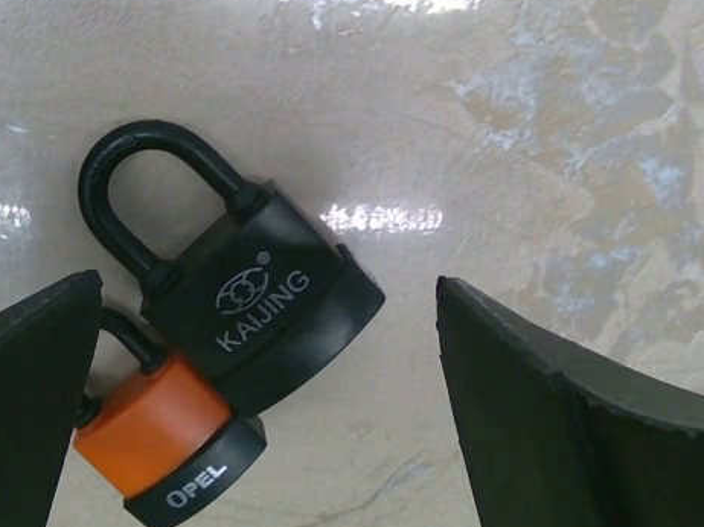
Does a band rising from the image's bottom edge touch the orange padlock at (162, 436) before it touches the black padlock at (264, 299)?
yes
Scanning this photo from top to bottom, which do you reach first, the black padlock at (264, 299) or the orange padlock at (162, 436)?
the black padlock
For a person standing where the camera is and facing the same way, which hand, right or left, is farther from the orange padlock at (162, 436)?
right
